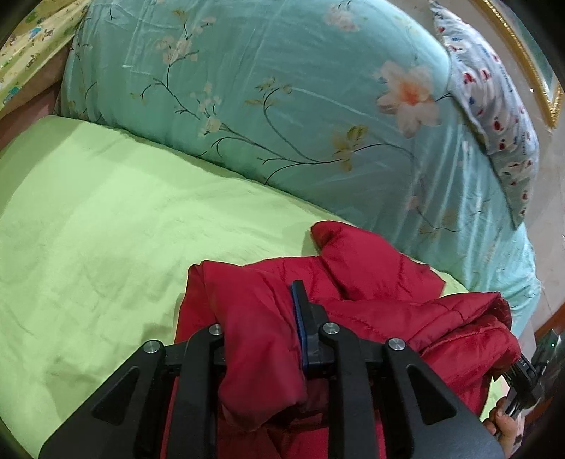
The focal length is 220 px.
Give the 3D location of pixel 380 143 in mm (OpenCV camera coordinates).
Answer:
(141, -115, 245)

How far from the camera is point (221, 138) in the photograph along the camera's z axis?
26.7cm

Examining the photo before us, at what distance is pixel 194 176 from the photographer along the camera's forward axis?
27.4cm

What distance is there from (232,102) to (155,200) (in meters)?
0.15

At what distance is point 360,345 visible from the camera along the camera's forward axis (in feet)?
0.23

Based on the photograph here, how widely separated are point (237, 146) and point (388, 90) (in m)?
0.21

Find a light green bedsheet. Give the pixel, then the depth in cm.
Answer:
(106, 219), 19.2 cm

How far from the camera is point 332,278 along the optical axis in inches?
9.57

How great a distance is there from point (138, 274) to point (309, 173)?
0.797 feet

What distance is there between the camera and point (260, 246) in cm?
25.8

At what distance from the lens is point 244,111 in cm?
23.7

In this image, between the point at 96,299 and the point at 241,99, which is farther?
the point at 241,99

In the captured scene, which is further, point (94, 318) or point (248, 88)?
point (248, 88)

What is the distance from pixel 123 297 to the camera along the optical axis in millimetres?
166

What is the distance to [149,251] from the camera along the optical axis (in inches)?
7.88

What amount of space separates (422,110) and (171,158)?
0.35 m

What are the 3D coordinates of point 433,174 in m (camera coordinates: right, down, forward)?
(0.251, -0.087, 0.265)

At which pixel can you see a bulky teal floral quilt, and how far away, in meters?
(283, 106), 0.229 meters

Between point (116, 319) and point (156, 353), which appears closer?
point (156, 353)
